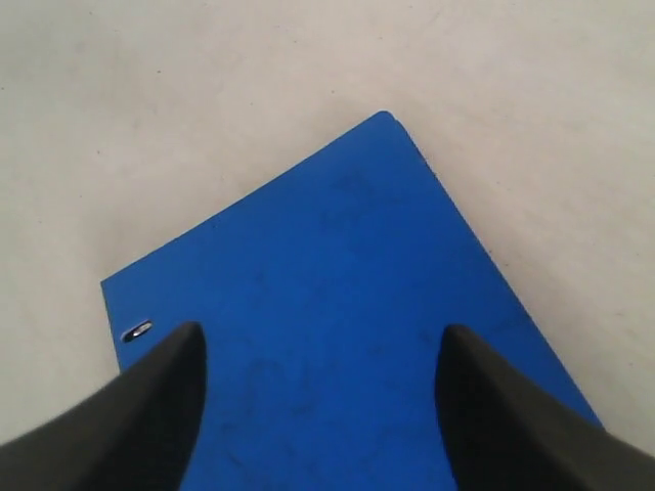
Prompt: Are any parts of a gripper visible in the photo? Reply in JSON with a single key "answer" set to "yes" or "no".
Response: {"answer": "yes"}

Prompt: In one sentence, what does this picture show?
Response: A flat, dark blue rectangular object with a small metallic-looking detail near one corner lies on a pale surface, with two blurry dark gripper fingers in the foreground.

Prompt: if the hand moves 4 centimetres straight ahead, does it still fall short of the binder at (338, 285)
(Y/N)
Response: Y.

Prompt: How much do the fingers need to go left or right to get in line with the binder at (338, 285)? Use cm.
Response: 0.6 centimetres to the right.

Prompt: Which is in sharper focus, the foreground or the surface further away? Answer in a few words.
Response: The surface further away

